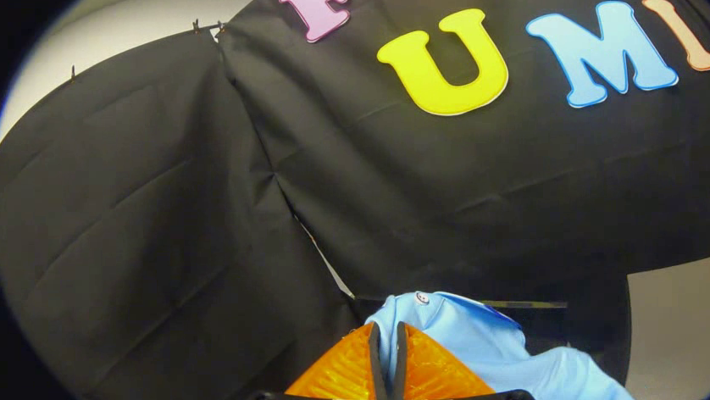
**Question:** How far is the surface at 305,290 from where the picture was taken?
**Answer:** 81.3 cm, roughly.

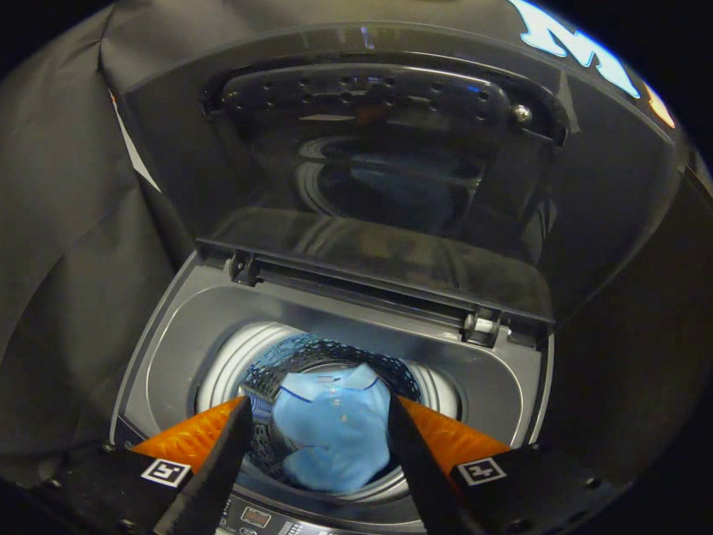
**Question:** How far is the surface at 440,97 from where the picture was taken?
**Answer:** 11.3 cm, roughly.

